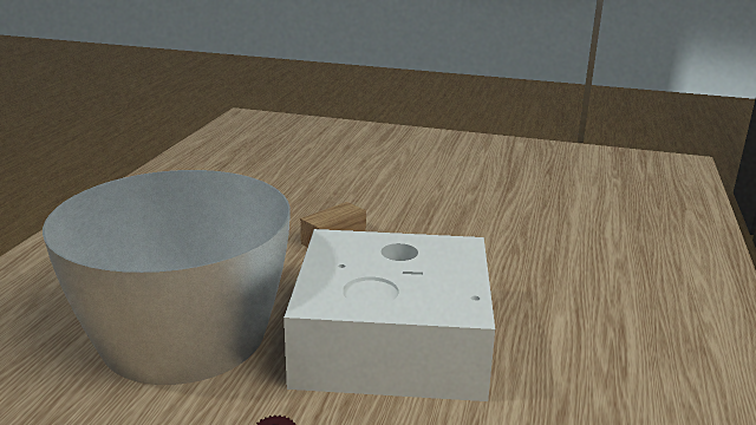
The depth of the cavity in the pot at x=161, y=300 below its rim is 135 millimetres.
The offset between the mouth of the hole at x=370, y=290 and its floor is 4 millimetres.
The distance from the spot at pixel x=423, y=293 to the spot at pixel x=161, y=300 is 236 millimetres.
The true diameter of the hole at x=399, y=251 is 39 millimetres.
